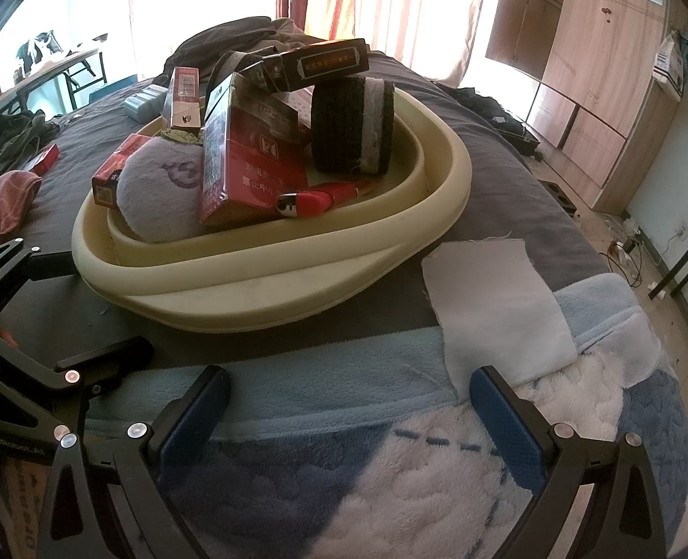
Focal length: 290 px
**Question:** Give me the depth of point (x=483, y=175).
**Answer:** approximately 19.5 cm

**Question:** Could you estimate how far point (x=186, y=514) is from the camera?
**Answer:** approximately 7.1 cm

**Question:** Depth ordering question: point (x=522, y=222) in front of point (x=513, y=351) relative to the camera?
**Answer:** no

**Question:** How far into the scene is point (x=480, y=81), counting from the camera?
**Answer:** approximately 153.5 cm

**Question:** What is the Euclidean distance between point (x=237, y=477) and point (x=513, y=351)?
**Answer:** approximately 12.1 cm

